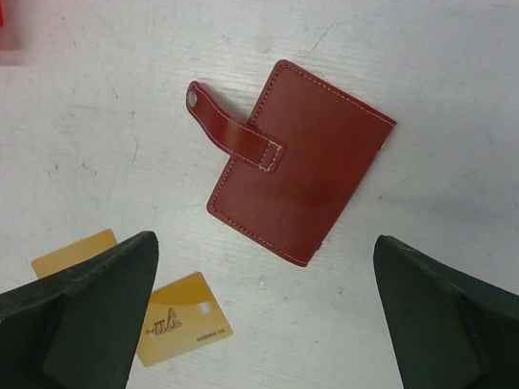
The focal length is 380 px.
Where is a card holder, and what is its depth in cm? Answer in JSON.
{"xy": [307, 146], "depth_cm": 21.7}
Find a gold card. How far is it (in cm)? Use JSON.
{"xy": [185, 320], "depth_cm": 28.2}
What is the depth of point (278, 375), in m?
0.27
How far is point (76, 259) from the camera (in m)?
0.29
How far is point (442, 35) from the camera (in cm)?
21.0
